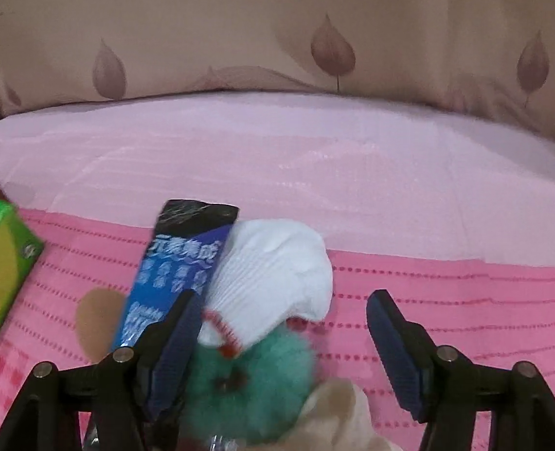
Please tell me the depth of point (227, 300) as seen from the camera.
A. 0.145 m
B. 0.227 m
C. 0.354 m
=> A.
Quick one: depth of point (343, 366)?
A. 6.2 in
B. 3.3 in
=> A.
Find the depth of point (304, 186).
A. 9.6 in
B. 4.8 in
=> A.
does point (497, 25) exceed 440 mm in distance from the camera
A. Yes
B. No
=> B.
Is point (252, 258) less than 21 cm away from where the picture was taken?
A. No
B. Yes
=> B.
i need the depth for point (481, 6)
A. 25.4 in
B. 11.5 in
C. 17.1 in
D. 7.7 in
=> D.
